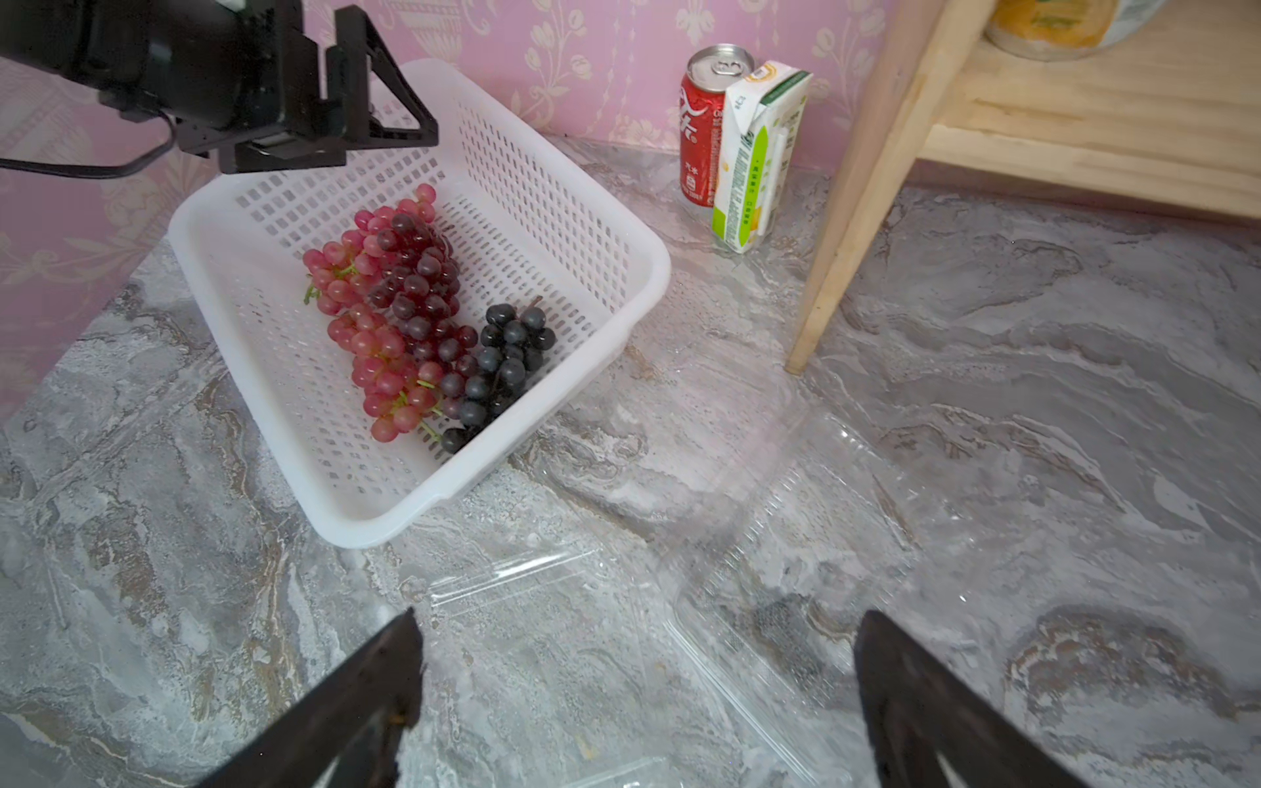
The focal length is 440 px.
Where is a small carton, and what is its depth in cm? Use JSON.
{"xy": [764, 105], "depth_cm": 29.1}
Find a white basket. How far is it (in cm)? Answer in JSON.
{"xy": [545, 236], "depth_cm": 41.1}
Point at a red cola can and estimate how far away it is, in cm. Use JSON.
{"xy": [720, 64], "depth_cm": 35.5}
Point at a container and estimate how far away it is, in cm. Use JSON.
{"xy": [1035, 28], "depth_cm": 16.6}
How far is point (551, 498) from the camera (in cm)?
34.6
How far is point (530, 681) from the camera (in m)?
0.298
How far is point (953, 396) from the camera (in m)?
0.348
